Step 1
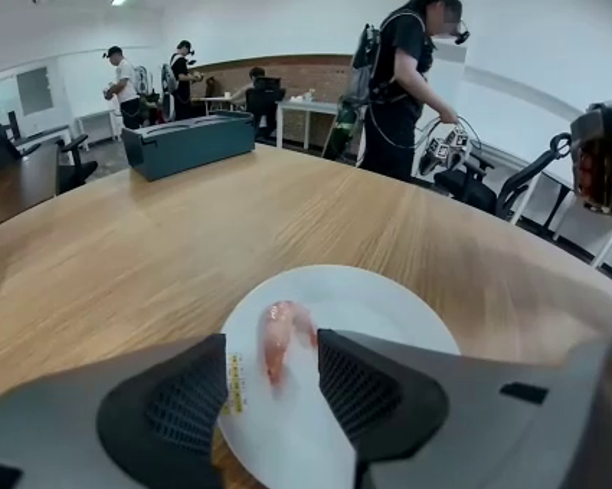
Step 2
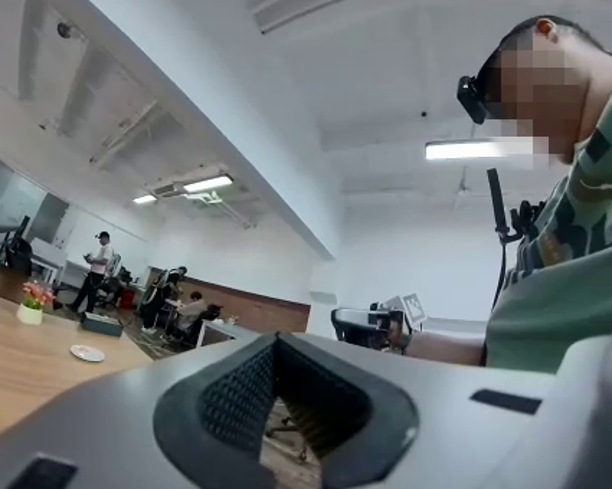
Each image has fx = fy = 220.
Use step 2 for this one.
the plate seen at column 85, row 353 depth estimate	61 cm
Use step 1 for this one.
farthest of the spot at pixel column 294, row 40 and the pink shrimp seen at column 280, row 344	the spot at pixel column 294, row 40
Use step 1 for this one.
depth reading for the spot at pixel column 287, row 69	270 cm
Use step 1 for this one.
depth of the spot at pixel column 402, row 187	37 cm
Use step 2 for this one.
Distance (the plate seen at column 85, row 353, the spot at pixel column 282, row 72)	265 cm
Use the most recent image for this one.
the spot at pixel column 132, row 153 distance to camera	354 cm
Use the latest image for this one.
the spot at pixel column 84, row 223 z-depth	400 cm
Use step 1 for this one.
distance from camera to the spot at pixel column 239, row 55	277 cm
